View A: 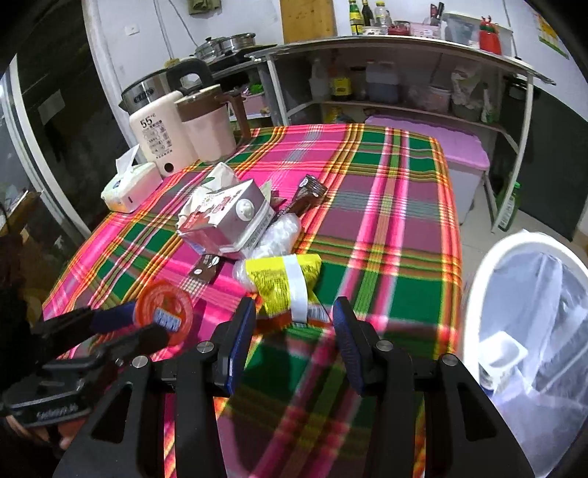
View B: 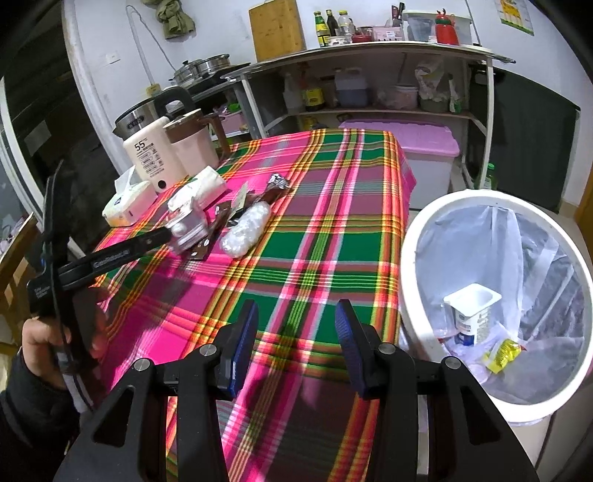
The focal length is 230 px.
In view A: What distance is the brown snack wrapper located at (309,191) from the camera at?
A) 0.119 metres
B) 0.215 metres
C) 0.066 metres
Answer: B)
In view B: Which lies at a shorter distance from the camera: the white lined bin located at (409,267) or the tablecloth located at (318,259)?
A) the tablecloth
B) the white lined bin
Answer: B)
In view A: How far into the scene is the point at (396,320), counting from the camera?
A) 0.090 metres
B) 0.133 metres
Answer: B)
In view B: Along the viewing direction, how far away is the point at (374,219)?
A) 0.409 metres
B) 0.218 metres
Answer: B)
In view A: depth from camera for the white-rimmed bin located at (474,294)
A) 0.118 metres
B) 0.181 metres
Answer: A)
